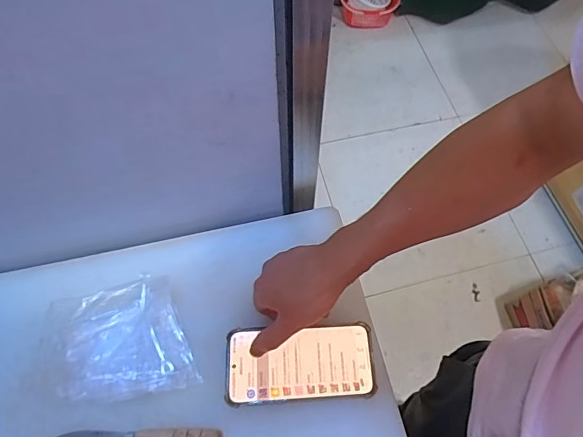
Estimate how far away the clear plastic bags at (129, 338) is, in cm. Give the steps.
Edges: (38, 372), (199, 372)
Actual size ≈ 17.0 cm
Apparent size = 199 - 38 = 161 px
Focal length ≈ 440 px
Depth = focal length × actual size / apparent size = 440 × 17.0 / 161 = 46.5 cm
